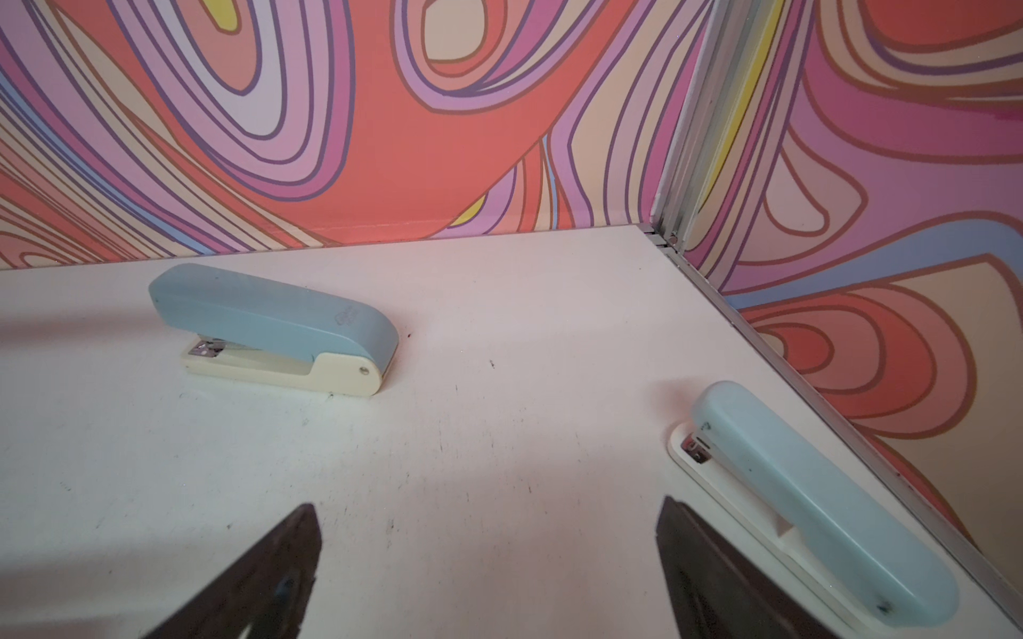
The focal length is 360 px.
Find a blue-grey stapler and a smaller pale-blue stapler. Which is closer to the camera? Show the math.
Blue-grey stapler: at (847, 549), depth ≈ 14.7 cm
Smaller pale-blue stapler: at (278, 334), depth ≈ 22.1 cm
Comparison: 14.7 < 22.1
Closer to the camera: blue-grey stapler
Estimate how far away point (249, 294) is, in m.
0.226
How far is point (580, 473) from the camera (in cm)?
20.4
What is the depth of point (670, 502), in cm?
9.3
